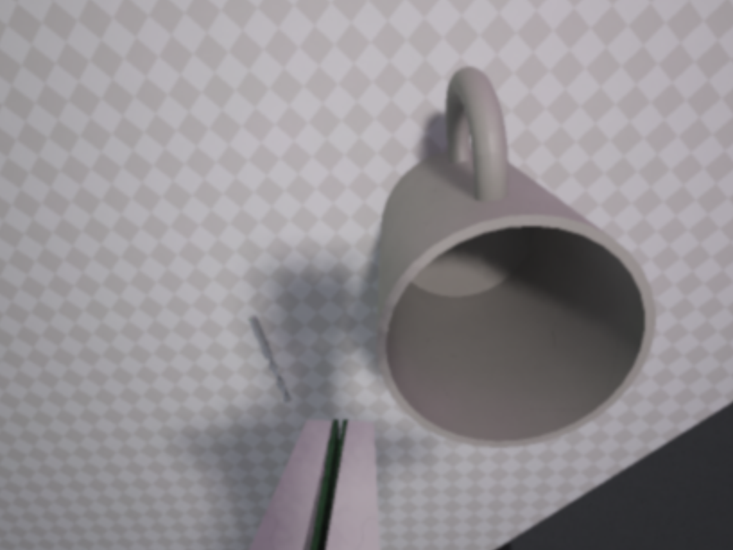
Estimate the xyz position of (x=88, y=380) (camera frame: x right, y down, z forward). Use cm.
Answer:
(-17.7, 6.8, 28.3)

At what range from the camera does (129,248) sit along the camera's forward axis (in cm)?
24.2

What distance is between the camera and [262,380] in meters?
0.28

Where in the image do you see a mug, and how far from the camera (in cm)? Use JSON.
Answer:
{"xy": [500, 296], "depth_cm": 22.6}

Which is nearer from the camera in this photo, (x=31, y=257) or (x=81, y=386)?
(x=31, y=257)

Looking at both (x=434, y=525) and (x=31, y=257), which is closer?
(x=31, y=257)

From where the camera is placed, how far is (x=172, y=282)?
0.25m

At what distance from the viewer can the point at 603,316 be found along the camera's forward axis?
15.1 centimetres

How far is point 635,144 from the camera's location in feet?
0.68

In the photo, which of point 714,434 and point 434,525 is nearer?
point 434,525

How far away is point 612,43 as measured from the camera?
0.622 ft

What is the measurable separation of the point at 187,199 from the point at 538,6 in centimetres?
19.0

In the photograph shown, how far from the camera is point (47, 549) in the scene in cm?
35.8

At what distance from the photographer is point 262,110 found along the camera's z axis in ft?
0.68

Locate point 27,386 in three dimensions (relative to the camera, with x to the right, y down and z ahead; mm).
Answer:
(-218, 72, 287)

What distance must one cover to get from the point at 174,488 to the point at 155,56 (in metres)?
0.29

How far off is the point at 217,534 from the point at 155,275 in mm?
224

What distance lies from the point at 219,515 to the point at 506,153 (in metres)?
0.34
